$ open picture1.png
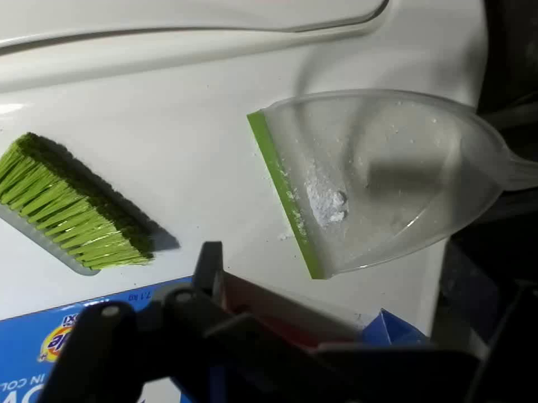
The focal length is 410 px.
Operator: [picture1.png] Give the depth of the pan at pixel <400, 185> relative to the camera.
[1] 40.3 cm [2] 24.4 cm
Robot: [1] 40.3 cm
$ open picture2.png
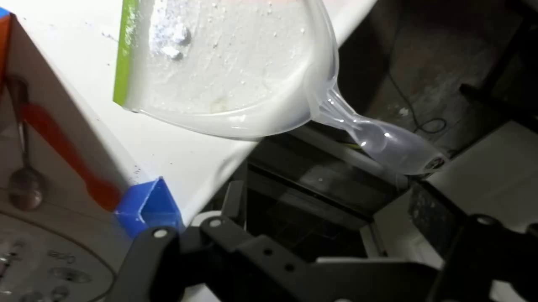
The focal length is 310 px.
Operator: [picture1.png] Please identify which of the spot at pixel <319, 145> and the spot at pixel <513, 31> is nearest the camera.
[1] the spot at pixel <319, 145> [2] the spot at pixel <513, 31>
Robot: [1] the spot at pixel <319, 145>
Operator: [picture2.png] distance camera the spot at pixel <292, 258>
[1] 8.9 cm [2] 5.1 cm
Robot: [1] 8.9 cm
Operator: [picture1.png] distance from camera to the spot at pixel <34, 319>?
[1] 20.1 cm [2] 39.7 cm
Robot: [2] 39.7 cm
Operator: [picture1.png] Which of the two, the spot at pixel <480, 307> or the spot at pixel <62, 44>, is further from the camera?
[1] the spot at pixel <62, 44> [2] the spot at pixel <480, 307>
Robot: [1] the spot at pixel <62, 44>
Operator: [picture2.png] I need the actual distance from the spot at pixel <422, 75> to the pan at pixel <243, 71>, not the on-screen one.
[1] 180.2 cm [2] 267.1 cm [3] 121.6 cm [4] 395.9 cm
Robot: [3] 121.6 cm
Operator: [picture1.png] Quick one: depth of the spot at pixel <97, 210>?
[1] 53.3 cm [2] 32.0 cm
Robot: [2] 32.0 cm
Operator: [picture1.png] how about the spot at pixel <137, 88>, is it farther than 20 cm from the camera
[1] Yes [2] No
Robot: [1] Yes
